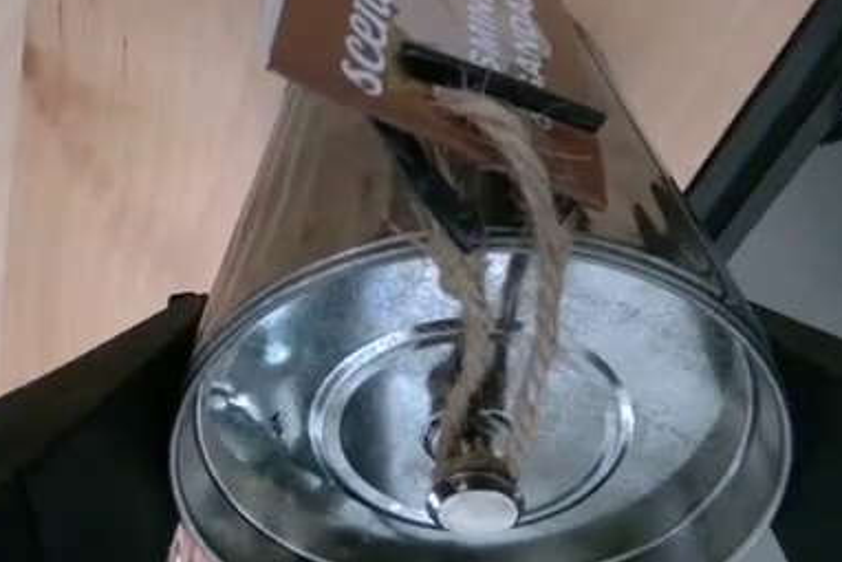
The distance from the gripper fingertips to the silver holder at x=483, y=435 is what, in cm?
2.8
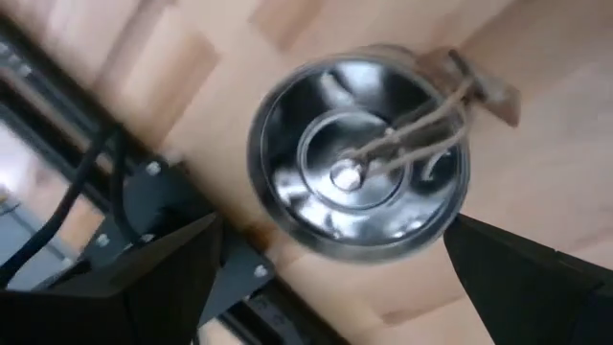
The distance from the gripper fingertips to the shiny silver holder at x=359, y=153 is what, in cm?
2.8
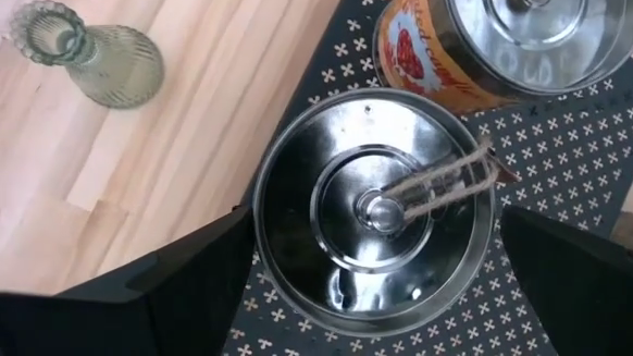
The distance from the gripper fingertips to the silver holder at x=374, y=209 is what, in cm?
0.7
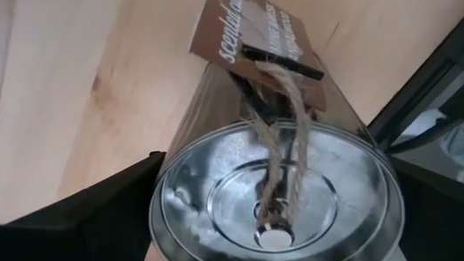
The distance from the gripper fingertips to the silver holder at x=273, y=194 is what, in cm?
2.9
